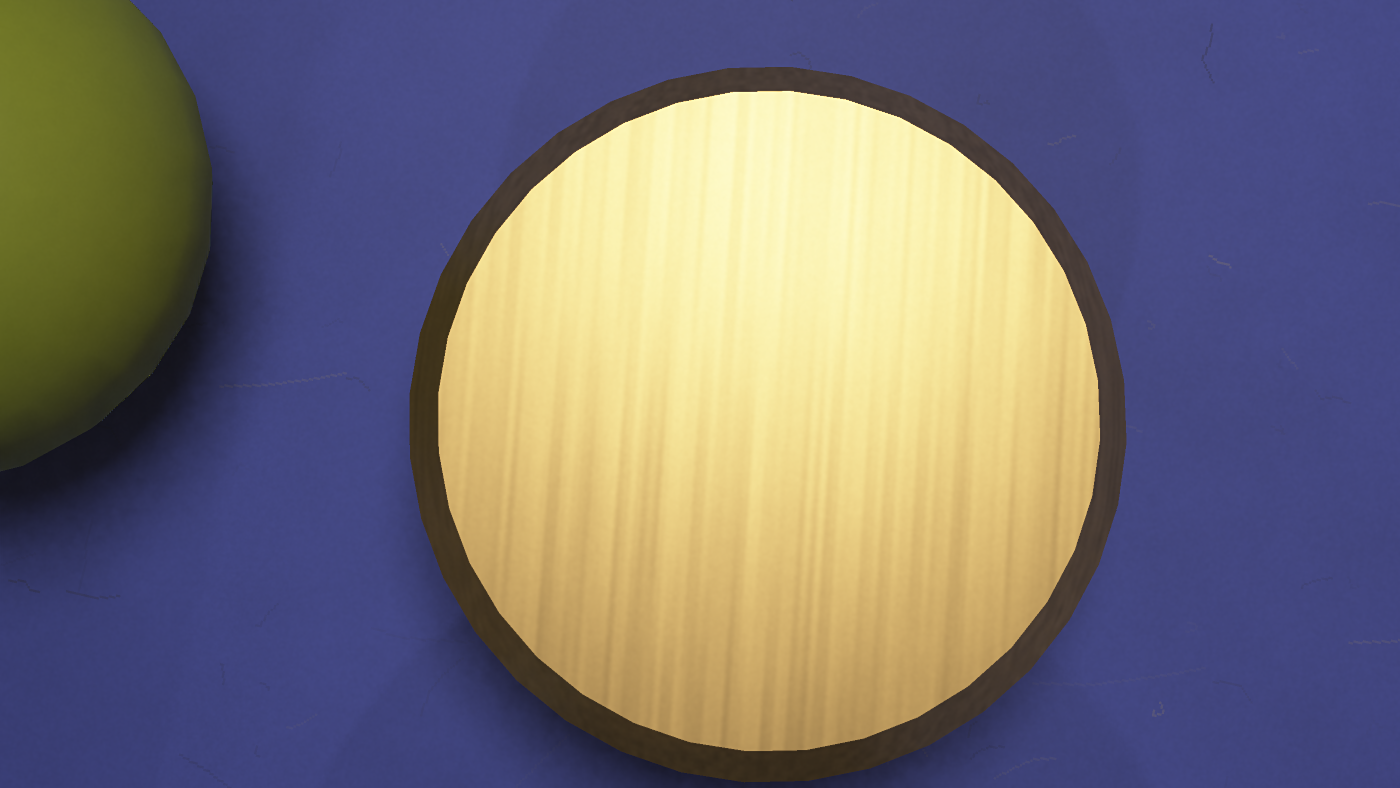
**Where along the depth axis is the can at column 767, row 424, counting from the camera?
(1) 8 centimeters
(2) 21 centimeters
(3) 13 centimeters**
2

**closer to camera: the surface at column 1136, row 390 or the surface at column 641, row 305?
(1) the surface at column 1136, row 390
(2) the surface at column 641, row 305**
2

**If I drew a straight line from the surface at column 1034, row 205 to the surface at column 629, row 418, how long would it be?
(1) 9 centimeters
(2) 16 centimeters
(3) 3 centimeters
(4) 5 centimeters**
4

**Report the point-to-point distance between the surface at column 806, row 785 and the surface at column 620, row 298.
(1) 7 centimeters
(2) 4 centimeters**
1

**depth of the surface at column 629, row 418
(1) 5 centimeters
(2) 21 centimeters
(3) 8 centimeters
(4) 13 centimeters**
2

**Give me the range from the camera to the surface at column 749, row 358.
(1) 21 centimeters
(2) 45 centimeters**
1

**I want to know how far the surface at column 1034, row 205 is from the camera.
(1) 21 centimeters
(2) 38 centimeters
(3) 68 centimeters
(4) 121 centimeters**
1

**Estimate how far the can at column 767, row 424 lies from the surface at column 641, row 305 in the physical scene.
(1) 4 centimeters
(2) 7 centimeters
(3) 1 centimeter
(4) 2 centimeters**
4

